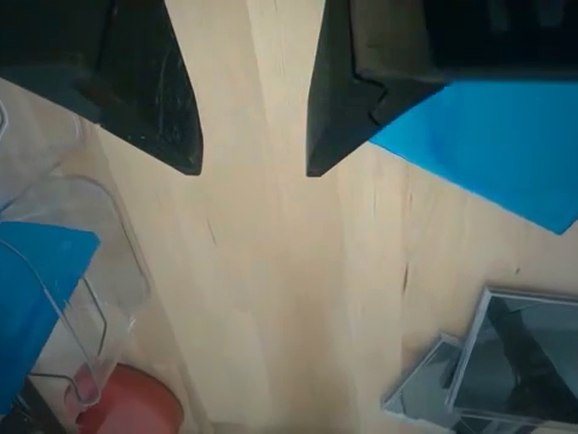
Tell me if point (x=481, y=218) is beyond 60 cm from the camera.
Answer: No
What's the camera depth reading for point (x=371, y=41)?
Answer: 5.0 cm
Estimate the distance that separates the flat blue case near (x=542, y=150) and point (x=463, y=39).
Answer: 27.1 cm
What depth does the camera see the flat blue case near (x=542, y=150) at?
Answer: 25.5 cm
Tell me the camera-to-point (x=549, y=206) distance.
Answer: 27.4 cm
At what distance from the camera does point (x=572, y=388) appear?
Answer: 35.3 cm
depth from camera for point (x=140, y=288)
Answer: 39.5 cm
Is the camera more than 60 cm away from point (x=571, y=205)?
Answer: No
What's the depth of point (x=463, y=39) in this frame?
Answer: 3.4 cm
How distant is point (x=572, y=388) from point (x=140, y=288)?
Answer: 42.4 cm
